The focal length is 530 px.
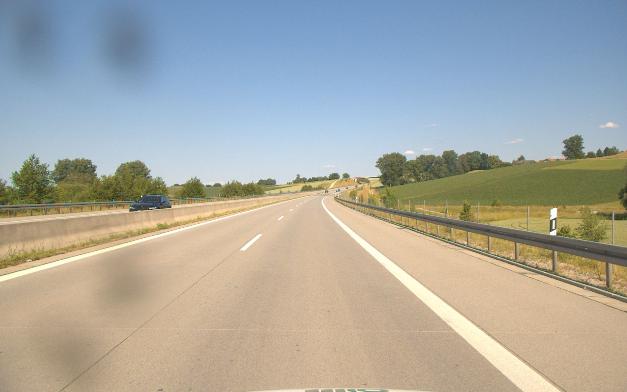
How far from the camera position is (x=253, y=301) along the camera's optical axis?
7590 mm

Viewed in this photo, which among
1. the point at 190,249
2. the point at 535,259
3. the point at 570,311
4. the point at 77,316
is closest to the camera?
the point at 77,316

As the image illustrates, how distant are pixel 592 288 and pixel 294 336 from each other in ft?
20.2

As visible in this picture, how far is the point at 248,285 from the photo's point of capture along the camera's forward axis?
29.3ft

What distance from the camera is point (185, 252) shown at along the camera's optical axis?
14.0 meters

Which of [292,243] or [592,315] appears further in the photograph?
[292,243]

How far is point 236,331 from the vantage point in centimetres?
598

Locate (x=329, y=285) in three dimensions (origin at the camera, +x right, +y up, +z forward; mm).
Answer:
(194, -1514, 9082)

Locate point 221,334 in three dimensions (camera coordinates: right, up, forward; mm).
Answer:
(-1077, -1500, 5843)

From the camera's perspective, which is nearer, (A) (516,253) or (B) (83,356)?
(B) (83,356)

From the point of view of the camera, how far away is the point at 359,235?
66.6 ft

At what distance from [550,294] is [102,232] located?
44.4 feet

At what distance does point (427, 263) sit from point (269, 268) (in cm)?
372

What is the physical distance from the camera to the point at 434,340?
5.70m

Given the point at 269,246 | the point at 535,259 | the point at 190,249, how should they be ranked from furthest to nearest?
the point at 269,246, the point at 190,249, the point at 535,259

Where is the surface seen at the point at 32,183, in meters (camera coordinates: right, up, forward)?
(-25.20, 0.77, 46.36)

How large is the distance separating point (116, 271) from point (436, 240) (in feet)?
38.4

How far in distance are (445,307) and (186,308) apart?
140 inches

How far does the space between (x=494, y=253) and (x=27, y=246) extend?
11.7m

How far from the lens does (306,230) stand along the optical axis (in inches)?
896

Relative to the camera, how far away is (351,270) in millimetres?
10895

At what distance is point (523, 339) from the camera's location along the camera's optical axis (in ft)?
19.1
